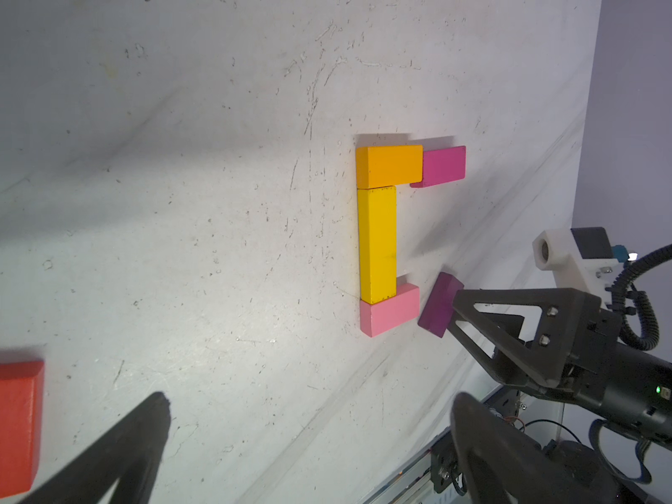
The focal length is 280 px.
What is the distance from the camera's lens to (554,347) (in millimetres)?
210

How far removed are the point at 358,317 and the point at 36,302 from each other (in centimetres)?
21.5

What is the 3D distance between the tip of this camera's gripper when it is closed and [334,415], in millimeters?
192

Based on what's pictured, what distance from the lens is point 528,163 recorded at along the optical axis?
0.380m

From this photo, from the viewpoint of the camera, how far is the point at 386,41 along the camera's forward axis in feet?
0.728

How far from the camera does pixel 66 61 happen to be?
12.1 centimetres

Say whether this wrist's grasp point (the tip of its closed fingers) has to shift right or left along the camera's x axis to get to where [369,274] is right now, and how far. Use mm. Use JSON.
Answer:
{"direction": "right", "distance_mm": 35}

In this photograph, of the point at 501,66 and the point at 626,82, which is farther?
the point at 626,82

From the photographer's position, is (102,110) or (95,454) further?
(102,110)

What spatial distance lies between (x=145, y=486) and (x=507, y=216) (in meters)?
0.413

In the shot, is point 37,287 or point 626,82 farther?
point 626,82

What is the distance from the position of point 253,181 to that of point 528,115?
0.353 metres

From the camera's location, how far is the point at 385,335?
0.284 m

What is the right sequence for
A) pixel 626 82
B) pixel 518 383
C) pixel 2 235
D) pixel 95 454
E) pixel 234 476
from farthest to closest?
pixel 626 82 > pixel 518 383 > pixel 234 476 > pixel 2 235 > pixel 95 454

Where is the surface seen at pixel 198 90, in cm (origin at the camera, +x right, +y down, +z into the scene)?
(-7.9, -8.6, 15.5)

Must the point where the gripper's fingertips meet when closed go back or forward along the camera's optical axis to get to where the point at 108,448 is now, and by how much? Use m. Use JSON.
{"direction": "back", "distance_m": 0.030}

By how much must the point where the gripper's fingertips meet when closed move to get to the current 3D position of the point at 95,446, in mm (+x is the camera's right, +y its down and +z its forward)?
(-52, -4, -29)

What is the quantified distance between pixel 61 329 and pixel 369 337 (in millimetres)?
224

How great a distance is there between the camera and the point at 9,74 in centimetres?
11.2

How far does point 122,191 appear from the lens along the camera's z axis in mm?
143

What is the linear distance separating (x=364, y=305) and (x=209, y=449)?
155mm

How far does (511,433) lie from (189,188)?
176 millimetres

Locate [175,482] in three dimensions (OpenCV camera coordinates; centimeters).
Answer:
(-11.1, 14.9, 18.9)

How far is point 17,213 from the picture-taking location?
12.1 cm

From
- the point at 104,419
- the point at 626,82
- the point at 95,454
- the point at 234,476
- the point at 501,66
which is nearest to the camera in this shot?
the point at 95,454

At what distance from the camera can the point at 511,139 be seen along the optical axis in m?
0.347

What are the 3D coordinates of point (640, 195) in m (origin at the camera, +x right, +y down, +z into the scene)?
(0.458, -0.081, 0.466)
